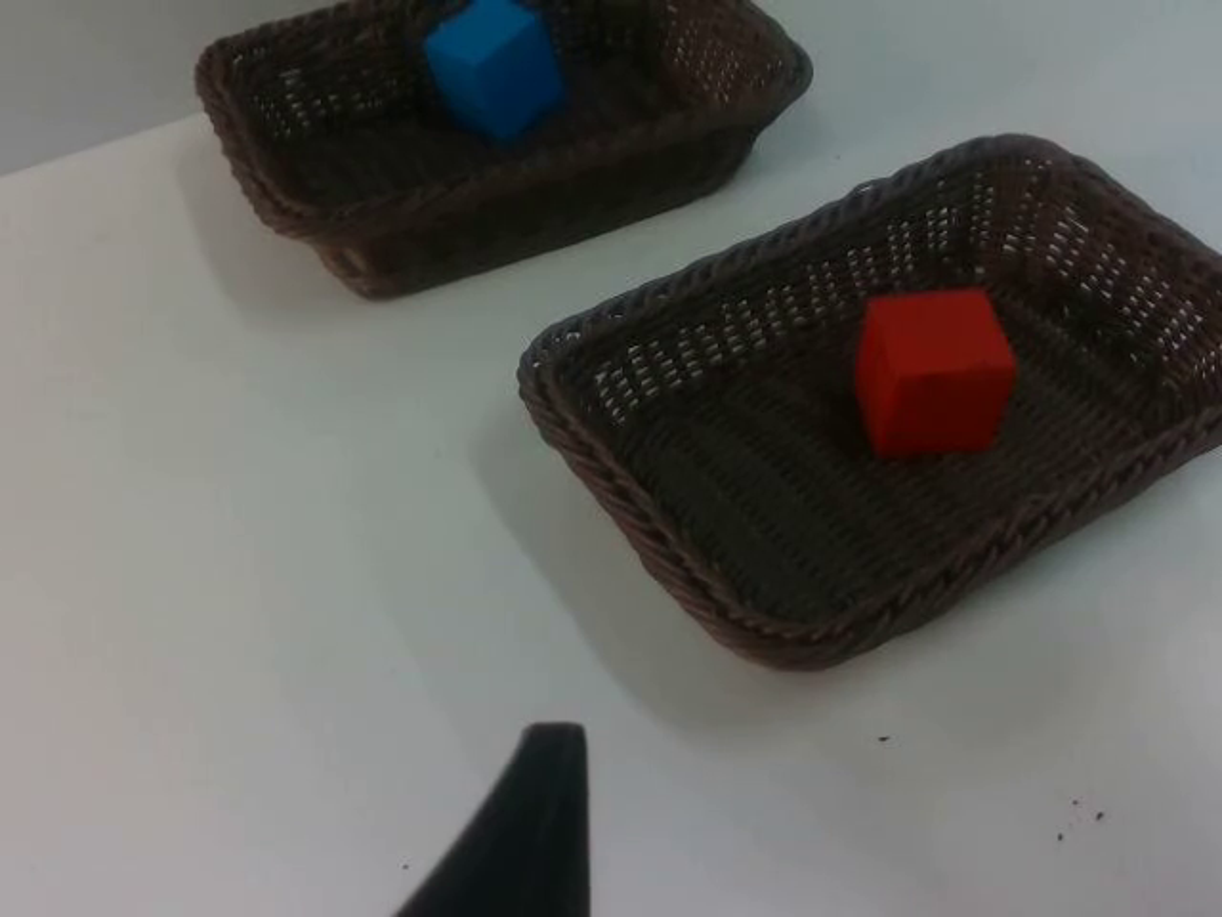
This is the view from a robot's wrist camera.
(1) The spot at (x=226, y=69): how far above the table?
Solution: about 6.9 cm
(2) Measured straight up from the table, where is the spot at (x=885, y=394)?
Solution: about 4.8 cm
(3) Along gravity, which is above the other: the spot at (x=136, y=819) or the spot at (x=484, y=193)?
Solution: the spot at (x=484, y=193)
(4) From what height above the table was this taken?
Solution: about 39.5 cm
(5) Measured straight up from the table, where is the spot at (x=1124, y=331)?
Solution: about 2.4 cm
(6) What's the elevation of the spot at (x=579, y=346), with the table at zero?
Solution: about 6.0 cm
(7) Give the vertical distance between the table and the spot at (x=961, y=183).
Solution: about 5.6 cm
